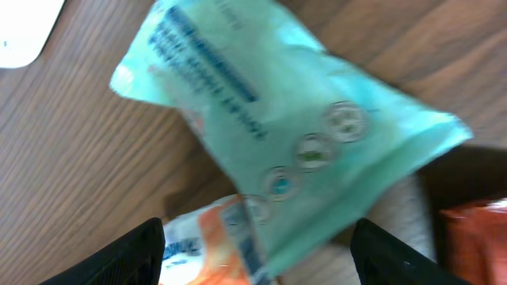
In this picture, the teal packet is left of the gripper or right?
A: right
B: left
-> A: right
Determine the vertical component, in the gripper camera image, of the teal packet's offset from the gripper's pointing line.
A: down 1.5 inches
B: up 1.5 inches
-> B: up 1.5 inches
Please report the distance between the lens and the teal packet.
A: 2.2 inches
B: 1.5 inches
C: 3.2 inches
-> C: 3.2 inches
